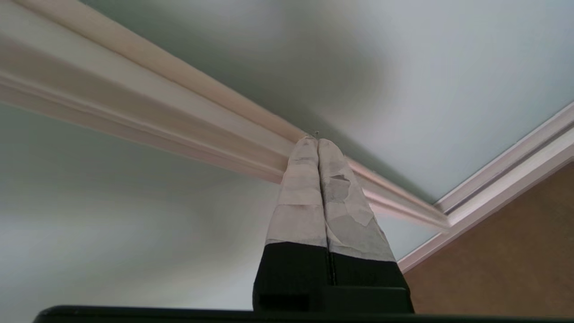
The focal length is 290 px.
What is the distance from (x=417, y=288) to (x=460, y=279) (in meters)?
0.080

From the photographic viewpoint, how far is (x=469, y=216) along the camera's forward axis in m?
0.503

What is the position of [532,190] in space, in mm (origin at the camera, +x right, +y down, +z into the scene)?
(438, 51, 511)

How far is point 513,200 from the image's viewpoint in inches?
20.52

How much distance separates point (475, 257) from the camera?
526mm

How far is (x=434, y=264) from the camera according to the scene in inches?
21.94

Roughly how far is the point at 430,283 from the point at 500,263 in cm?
12.5

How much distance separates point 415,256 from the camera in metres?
0.573

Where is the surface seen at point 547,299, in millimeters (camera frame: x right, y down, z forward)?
(420, 221, 462)

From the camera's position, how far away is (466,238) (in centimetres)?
54.2

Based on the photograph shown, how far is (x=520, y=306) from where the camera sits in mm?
477

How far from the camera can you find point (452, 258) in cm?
54.5

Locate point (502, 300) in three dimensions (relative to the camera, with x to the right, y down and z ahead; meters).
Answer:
(0.369, 0.236, 0.490)

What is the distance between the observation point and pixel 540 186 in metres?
0.506
